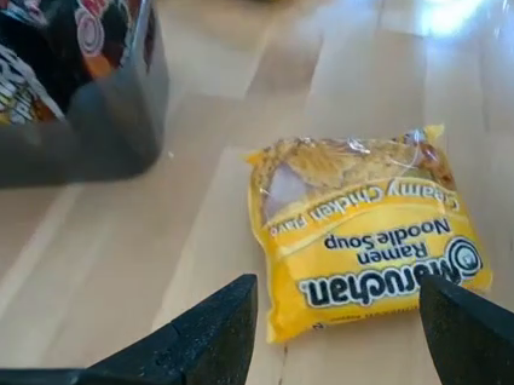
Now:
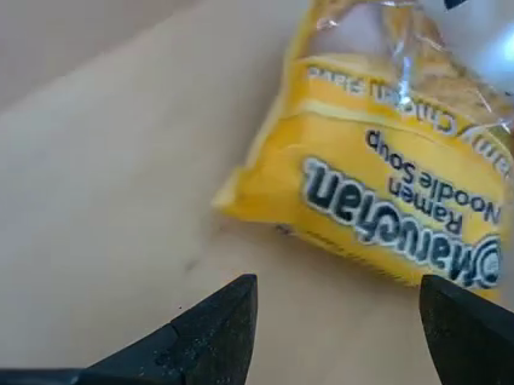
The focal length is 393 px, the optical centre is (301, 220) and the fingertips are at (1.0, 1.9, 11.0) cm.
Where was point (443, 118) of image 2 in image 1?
[369, 191]
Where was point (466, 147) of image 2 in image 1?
[396, 197]
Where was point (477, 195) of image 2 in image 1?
[423, 222]
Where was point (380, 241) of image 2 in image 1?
[375, 297]
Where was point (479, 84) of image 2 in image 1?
[381, 147]
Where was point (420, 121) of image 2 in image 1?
[356, 205]
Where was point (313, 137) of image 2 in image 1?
[295, 269]
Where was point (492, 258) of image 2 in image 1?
[463, 252]
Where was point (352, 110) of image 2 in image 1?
[308, 236]
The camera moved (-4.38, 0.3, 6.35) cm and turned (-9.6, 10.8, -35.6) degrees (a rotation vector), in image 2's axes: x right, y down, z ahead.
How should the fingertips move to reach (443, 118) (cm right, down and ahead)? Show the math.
Match in image 1: (369, 191)
Lens distortion: small
Without the rotation = (369, 191) rotated by (9.6, -10.8, 35.6) degrees = (323, 152)
Disparity in x = 323 - 443 = -120 px
Pixels from centre = 323 - 301 = 22 px
Depth = (focal length × move right - pixels from centre × move ahead) / disparity = (393 × (-4.38) - 22 × 6.35) / (-120) = (-1721.34 - 139.7) / (-120) = -1861.04 / (-120) = 15.5 cm
Right of the camera = (x - centre x) × depth / focal length = (443 - 301) × 15.5 / 393 = 5.6 cm
Down from the camera = (y - centre y) × depth / focal length = (118 - 220) × 15.5 / 393 = -4.0 cm
Offset = (right, down, depth) - fingertips = (5.6, -4.0, 15.5) - (1.0, 1.9, 11.0) = (4.6, -5.9, 4.5) cm
If I closed now, would that point be between the fingertips? no
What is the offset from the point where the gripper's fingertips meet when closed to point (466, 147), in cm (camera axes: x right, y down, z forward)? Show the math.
Match in image 1: (396, 197)
Lens distortion: small
Without the rotation = (396, 197) rotated by (9.6, -10.8, 35.6) degrees = (341, 173)
Disparity in x = 341 - 466 = -125 px
Pixels from centre = 341 - 301 = 40 px
Depth = (focal length × move right - pixels from centre × move ahead) / disparity = (393 × (-4.38) - 40 × 6.35) / (-125) = (-1721.34 - 254) / (-125) = -1975.34 / (-125) = 15.8 cm
Right of the camera = (x - centre x) × depth / focal length = (466 - 301) × 15.8 / 393 = 6.6 cm
Down from the camera = (y - centre y) × depth / focal length = (147 - 220) × 15.8 / 393 = -2.9 cm
Offset = (right, down, depth) - fingertips = (6.6, -2.9, 15.8) - (1.0, 1.9, 11.0) = (5.6, -4.8, 4.8) cm
If I closed now, would that point be between the fingertips? no
